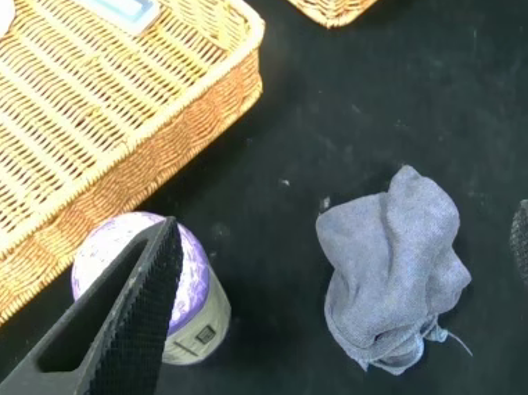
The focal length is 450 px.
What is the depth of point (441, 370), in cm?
30.8
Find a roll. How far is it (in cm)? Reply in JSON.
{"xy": [196, 323], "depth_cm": 22.0}
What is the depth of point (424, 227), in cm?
27.8
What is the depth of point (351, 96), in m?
0.382
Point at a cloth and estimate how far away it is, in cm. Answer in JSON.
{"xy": [395, 270], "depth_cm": 26.9}
